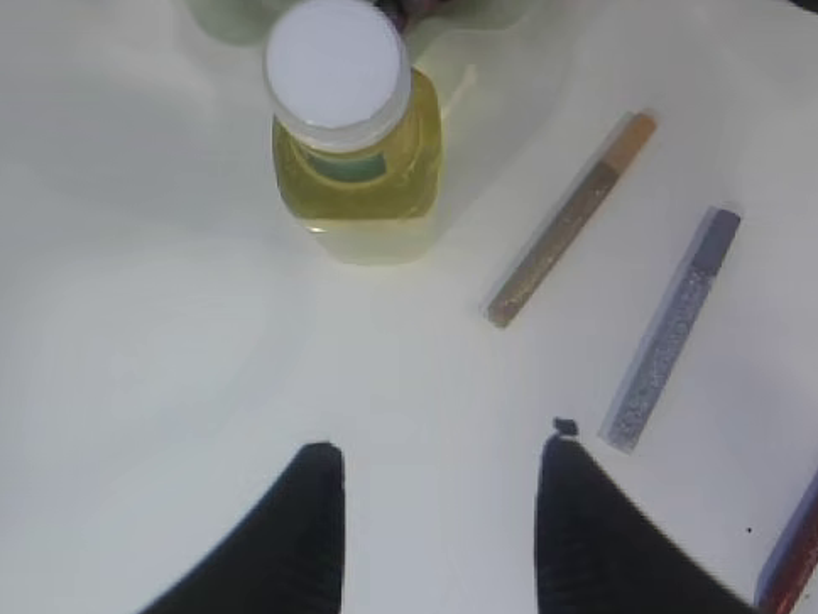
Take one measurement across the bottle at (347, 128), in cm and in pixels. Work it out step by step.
Real size ≈ 5.8 cm
Edge pixels: (273, 136), (439, 119)
Apparent size = √((439 − 273)² + (136 − 119)²) = 167 px
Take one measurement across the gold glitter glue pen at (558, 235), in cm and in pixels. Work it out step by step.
Real size ≈ 13.1 cm
Edge pixels: (494, 322), (649, 115)
Apparent size = √((649 − 494)² + (322 − 115)²) = 259 px
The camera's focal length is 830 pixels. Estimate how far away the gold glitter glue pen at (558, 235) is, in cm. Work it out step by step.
Depth = focal length × real size ÷ apparent size = 830 × 13.1 ÷ 259 = 42.0 cm
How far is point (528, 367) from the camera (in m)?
0.417
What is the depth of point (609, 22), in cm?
43.7
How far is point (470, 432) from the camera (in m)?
0.413
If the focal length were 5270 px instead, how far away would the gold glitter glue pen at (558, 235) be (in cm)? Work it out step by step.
Depth = focal length × real size ÷ apparent size = 5270 × 13.1 ÷ 259 = 266.6 cm
